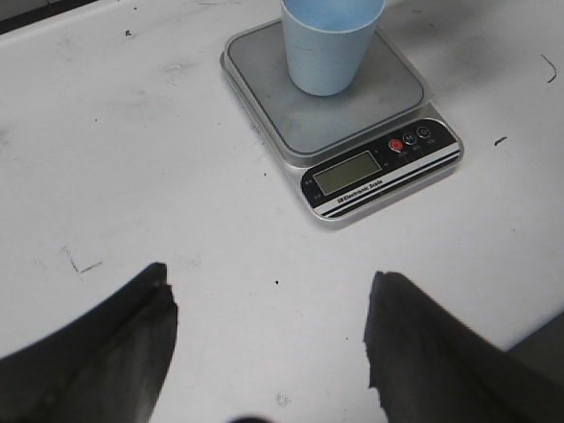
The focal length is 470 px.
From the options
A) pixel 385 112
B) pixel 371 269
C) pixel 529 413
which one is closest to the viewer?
pixel 529 413

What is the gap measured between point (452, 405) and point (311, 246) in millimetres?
294

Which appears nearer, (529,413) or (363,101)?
(529,413)

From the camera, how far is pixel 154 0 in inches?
19.53

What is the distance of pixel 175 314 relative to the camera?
4.61 inches

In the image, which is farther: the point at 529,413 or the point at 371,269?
the point at 371,269

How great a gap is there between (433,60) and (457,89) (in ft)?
0.133

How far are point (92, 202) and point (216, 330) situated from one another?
5.90 inches

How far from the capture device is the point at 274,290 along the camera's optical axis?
360 mm

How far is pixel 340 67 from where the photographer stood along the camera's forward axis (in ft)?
1.175

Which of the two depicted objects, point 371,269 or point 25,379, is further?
point 371,269

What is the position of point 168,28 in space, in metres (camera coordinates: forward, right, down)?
(0.479, -0.117, -0.189)

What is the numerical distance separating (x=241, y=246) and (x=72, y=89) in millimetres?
228

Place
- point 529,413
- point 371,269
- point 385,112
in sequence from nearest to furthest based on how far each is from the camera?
1. point 529,413
2. point 371,269
3. point 385,112

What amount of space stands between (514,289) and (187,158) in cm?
28.4

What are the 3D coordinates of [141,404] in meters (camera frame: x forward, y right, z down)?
(0.099, -0.029, 0.039)

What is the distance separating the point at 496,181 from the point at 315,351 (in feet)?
0.699

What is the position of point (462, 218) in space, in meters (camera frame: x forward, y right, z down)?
(0.389, 0.149, 0.005)

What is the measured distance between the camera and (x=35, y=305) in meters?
0.352

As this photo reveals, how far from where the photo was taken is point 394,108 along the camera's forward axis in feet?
1.292

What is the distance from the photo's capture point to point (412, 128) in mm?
402

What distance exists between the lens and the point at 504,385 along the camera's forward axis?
0.072m

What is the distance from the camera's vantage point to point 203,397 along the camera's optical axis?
32.6 centimetres
